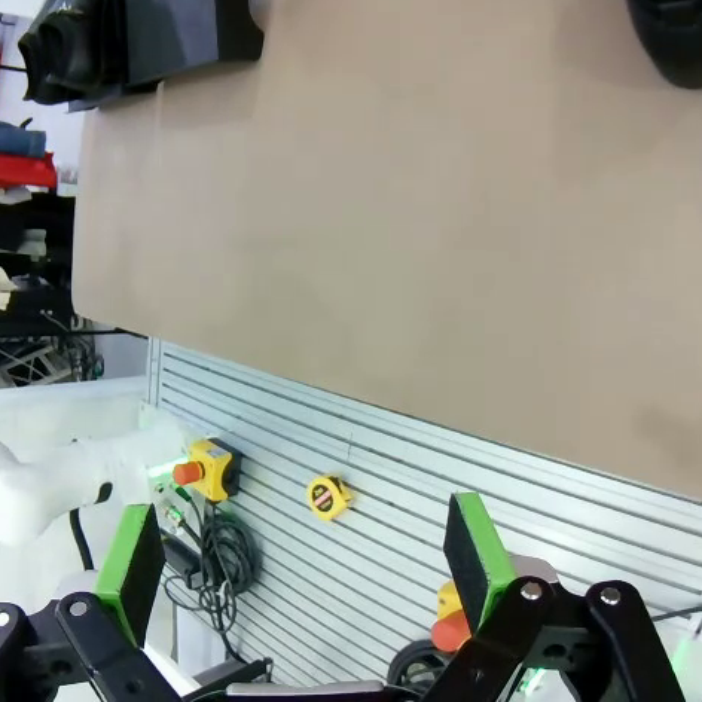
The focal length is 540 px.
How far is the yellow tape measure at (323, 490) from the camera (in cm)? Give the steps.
True size ≈ 5.8 cm
Endpoints: (315, 479), (339, 513)
Apparent size = √((339 − 315)² + (513 − 479)²) = 42 px
Distance from the camera = focal length × true size ÷ apparent size = 540 × 5.8 ÷ 42 = 74.6 cm
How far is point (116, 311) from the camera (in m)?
0.85
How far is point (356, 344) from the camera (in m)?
0.52
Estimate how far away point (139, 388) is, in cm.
219.8
